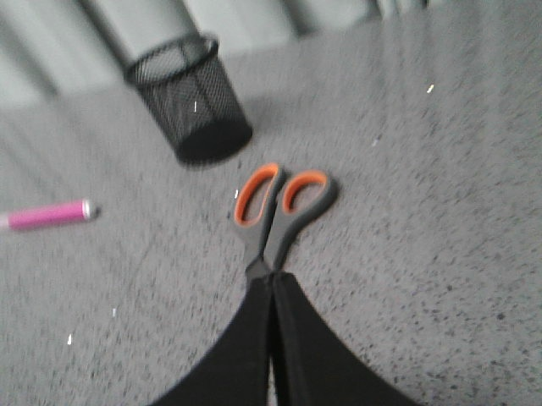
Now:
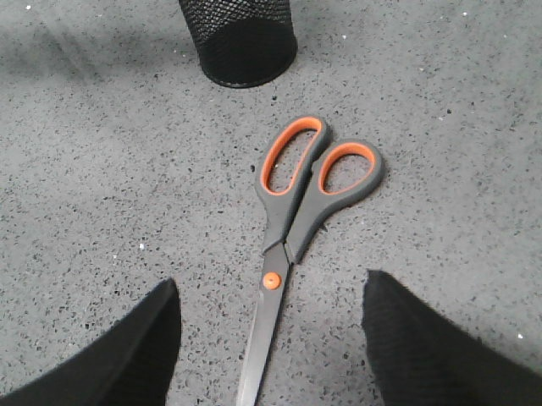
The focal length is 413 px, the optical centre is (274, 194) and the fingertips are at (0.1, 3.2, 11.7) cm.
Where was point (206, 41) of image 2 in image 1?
[179, 144]
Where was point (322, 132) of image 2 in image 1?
[278, 173]
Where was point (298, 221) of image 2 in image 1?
[271, 238]
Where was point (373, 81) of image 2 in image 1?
[316, 134]
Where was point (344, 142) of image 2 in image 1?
[298, 175]
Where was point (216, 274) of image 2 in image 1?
[207, 301]
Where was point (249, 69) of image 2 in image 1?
[216, 153]
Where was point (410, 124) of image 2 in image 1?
[351, 153]
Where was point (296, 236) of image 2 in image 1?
[271, 249]
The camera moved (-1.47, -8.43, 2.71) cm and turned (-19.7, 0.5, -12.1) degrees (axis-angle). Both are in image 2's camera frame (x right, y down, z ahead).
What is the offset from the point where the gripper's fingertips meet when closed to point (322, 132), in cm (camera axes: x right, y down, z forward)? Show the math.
In image 1: (278, 173)
Lens distortion: small
Corrected for the turn = (278, 173) rotated by (19.7, -0.5, 12.1) degrees = (295, 24)
Shift in y = 24 − 132 = -108 px
Pixels from centre = 24 − 194 = -170 px
Depth = (focal length × move down − pixels from centre × move ahead) / shift = (413 × (-8.43) − (-170) × 2.71) / (-108) = (-3481.59 − (-460.7)) / (-108) = -3020.89 / (-108) = 28.0 cm
Right of the camera = (x − centre x) × depth / focal length = (322 − 274) × 28.0 / 413 = 3.3 cm
Down from the camera = (y − centre y) × depth / focal length = (132 − 194) × 28.0 / 413 = -4.2 cm
Offset = (right, down, depth) − fingertips = (3.3, -4.2, 28.0) − (0.1, 3.2, 11.7) = (3.2, -7.4, 16.3) cm
Between the fingers? no
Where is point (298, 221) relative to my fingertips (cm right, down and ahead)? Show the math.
In image 1: (271, 238)
Lens distortion: small
Corrected for the turn = (271, 238) rotated by (19.7, -0.5, 12.1) degrees = (273, 93)
Shift in y = 93 − 221 = -128 px
Pixels from centre = 93 − 194 = -101 px
Depth = (focal length × move down − pixels from centre × move ahead) / shift = (413 × (-8.43) − (-101) × 2.71) / (-128) = (-3481.59 − (-273.71)) / (-128) = -3207.88 / (-128) = 25.1 cm
Right of the camera = (x − centre x) × depth / focal length = (298 − 274) × 25.1 / 413 = 1.5 cm
Down from the camera = (y − centre y) × depth / focal length = (221 − 194) × 25.1 / 413 = 1.6 cm
Offset = (right, down, depth) − fingertips = (1.5, 1.6, 25.1) − (0.1, 3.2, 11.7) = (1.4, -1.6, 13.4) cm
Between the fingers? no
